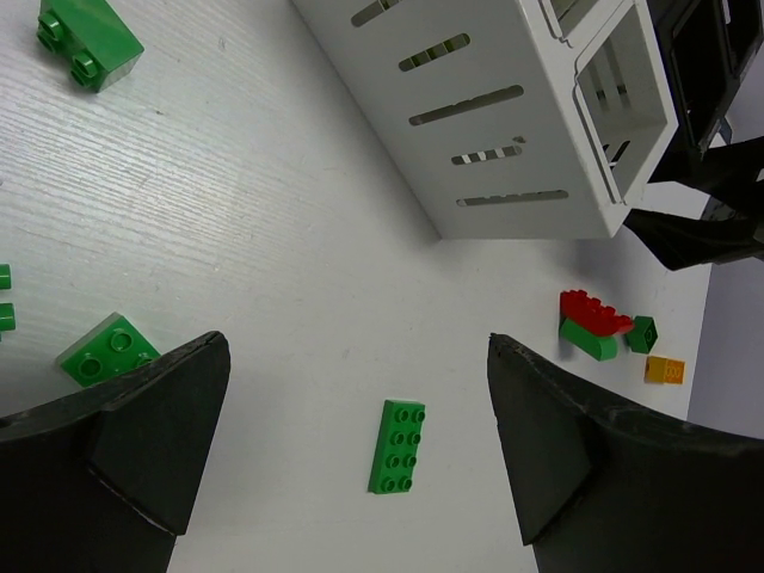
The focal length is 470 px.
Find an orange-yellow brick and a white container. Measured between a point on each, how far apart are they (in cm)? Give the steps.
Orange-yellow brick: at (664, 370), depth ≈ 59.4 cm
White container: at (521, 114), depth ≈ 22.8 cm
Gap across the image ≈ 35.5 cm
Depth gap = 59.4 - 22.8 = 36.6 cm
Distance = sqrt(gap across the image^2 + depth gap^2) = sqrt(35.5^2 + 36.6^2) = 51.0 cm
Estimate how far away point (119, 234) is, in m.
0.221
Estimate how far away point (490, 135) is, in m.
0.250
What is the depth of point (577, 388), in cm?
9.7
